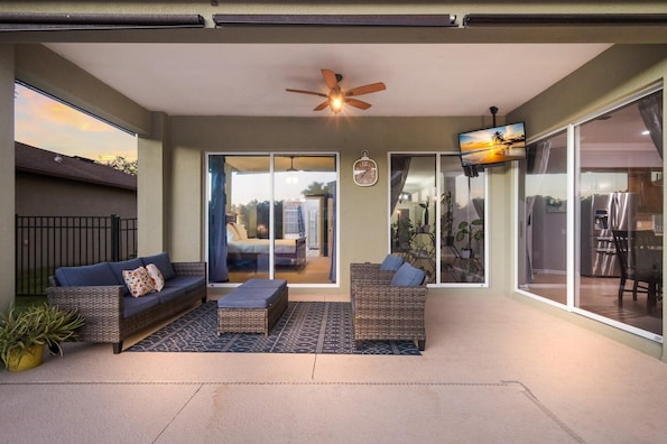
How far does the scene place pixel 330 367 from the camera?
309 cm

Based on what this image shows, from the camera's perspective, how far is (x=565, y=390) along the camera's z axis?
2660 millimetres

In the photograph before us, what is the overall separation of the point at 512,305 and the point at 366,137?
12.7 feet

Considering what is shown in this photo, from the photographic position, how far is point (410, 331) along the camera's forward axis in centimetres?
348

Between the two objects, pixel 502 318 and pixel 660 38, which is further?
pixel 502 318

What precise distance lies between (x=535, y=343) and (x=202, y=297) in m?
4.72

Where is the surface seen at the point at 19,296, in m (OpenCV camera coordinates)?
(-5.38, 1.28, 5.83)

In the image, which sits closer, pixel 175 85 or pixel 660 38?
pixel 660 38

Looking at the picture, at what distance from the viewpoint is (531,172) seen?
5741 millimetres

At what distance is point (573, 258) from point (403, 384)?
3366 millimetres

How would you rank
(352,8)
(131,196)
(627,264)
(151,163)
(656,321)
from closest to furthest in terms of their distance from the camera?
1. (352,8)
2. (656,321)
3. (627,264)
4. (151,163)
5. (131,196)

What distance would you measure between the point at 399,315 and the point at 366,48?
2.96 meters

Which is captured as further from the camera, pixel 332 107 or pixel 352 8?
pixel 332 107

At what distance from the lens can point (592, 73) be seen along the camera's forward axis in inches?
164

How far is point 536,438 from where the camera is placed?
6.73 ft

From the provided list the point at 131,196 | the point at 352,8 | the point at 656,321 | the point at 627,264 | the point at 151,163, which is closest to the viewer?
the point at 352,8

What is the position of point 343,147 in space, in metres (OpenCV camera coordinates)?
(0.19, -1.40, 6.45)

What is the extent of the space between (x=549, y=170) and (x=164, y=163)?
652cm

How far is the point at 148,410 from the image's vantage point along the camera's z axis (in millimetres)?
2367

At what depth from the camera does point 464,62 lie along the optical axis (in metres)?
4.20

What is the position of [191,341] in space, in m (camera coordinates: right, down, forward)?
(-1.58, 1.33, 3.77)

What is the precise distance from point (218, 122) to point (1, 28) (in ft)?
12.1

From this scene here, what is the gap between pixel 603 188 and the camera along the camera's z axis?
16.5 feet
